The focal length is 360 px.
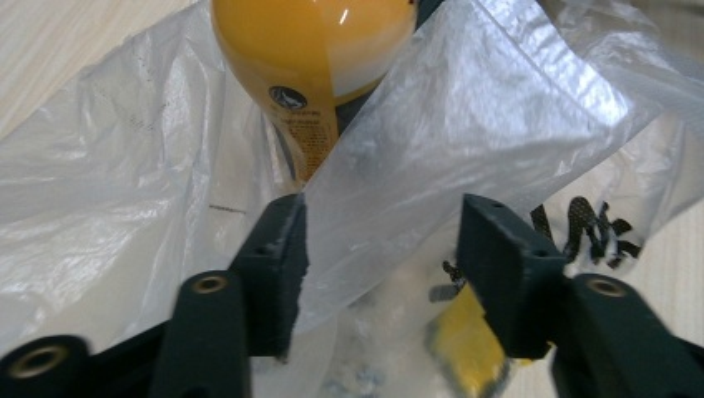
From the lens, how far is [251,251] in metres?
0.07

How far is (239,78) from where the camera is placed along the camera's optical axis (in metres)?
0.11

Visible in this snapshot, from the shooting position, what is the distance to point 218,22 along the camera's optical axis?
0.340ft

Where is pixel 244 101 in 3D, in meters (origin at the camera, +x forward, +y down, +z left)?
(0.231, -0.063, 0.069)

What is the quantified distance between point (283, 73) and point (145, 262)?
0.513ft

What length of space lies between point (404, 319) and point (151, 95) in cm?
21.4

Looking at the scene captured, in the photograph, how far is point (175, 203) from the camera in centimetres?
21.2

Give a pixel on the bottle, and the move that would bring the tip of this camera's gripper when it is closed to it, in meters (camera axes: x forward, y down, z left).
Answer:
(316, 50), offset (-0.016, -0.048, 0.019)

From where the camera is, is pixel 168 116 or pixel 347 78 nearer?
pixel 347 78

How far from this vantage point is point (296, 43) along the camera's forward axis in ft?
0.32

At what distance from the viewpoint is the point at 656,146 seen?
20.4 centimetres

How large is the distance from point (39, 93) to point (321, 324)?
0.807 ft

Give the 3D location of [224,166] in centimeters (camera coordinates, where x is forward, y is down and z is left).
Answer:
(21.9, -2.0, 7.7)

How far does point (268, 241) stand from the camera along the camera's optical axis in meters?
0.08

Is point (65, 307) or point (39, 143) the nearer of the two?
point (65, 307)

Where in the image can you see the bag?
(497, 125)

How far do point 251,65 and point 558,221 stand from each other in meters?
0.17

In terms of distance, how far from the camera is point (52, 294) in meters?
0.20

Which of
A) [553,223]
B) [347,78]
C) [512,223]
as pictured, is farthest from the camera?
[553,223]
